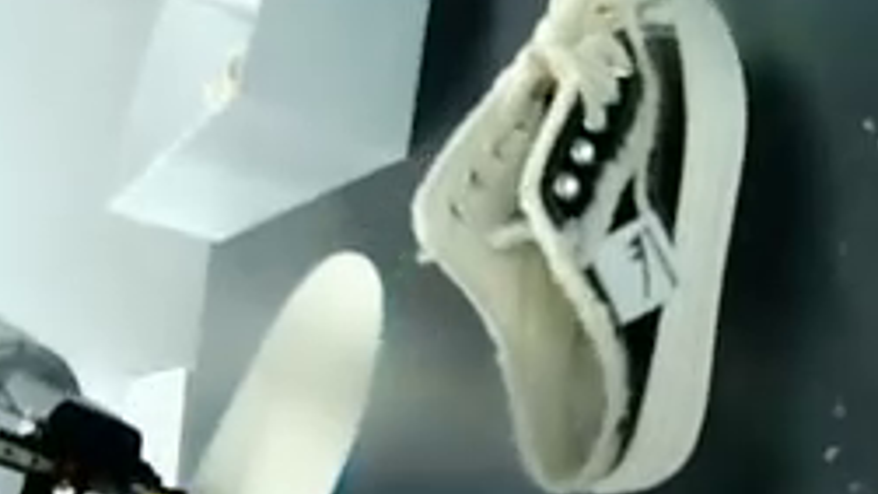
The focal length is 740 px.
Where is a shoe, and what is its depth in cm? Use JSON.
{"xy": [596, 215], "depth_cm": 28.4}
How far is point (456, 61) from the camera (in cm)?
52.5
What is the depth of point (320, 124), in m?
0.50
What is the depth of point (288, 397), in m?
0.28
